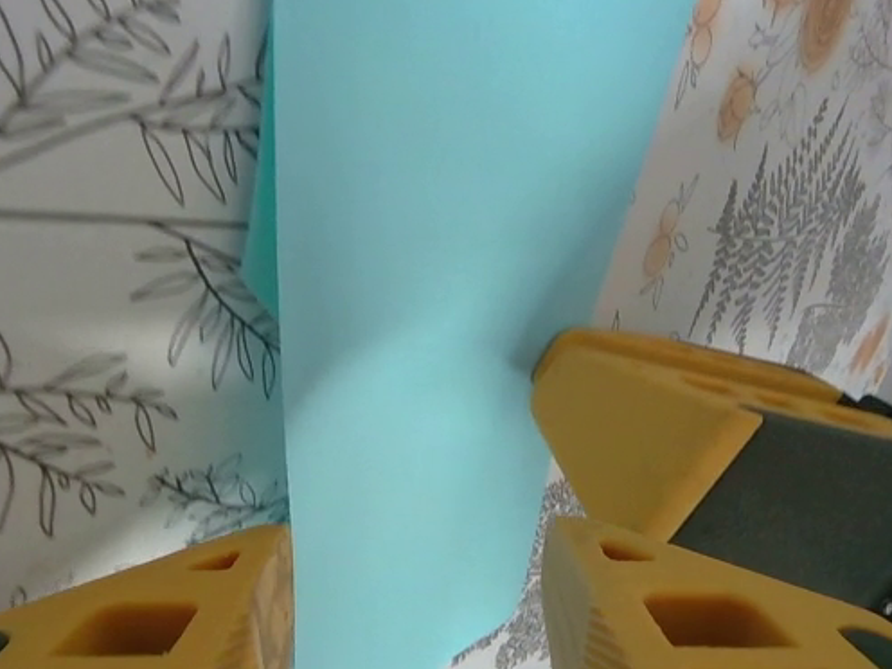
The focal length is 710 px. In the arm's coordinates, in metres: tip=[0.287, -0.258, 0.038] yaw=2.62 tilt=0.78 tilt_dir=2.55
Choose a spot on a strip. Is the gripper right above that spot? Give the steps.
Strip: at (448, 220)
Spot straight below the gripper: (293, 457)
Error right in the picture ≈ 0.033 m
Error up in the picture ≈ 0.031 m
Picture right, in the arm's axes = (cos(yaw), sin(yaw)) = (cos(2.62), sin(2.62)) = (-0.867, 0.498)
Picture up, in the arm's axes = (-sin(yaw), cos(yaw)) = (-0.498, -0.867)
Move = error right × picture right + error up × picture up = 0.033 × (-0.867, 0.498) + 0.031 × (-0.498, -0.867) = (-0.044, -0.010) m
Target = tip + move = (0.287, -0.258) + (-0.044, -0.010) = (0.243, -0.268) m
Length of the move = √((-0.044)² + (-0.010)²) = 0.045 m
Lined up (within 0.02 m)? 0.045 ≥ 0.02, so no
